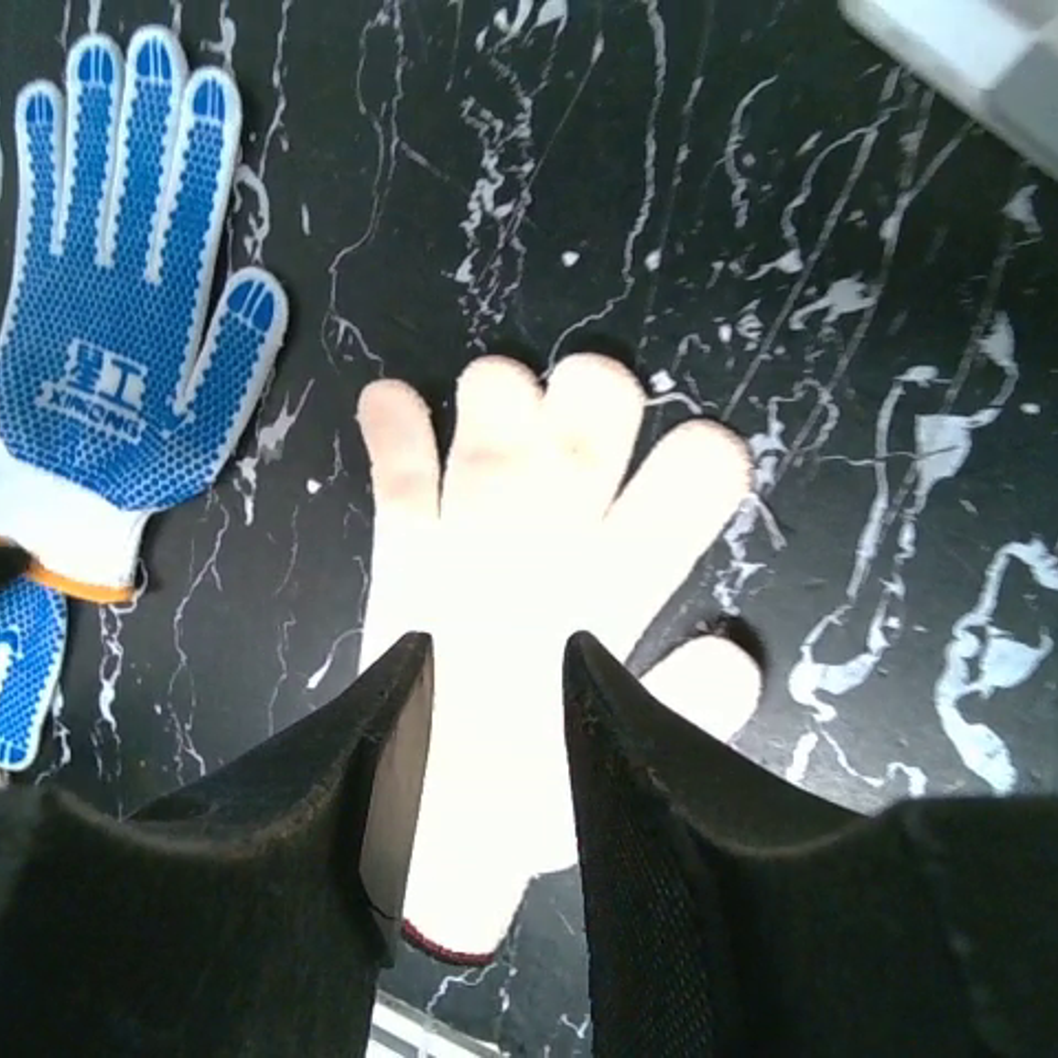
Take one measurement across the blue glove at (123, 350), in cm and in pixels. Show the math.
Physical span: about 21.5 cm
Edges: (76, 590), (182, 56)
Span in pixels = sqrt((182 - 76)^2 + (590 - 56)^2) = 544 px
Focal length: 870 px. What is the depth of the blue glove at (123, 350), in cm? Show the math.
Depth = focal length * physical span / span in pixels = 870 * 21.5 / 544 = 34.4 cm
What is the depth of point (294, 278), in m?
0.31
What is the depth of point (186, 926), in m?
0.04
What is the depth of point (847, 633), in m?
0.25
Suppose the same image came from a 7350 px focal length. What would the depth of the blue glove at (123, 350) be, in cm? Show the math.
Depth = focal length * physical span / span in pixels = 7350 * 21.5 / 544 = 290.5 cm
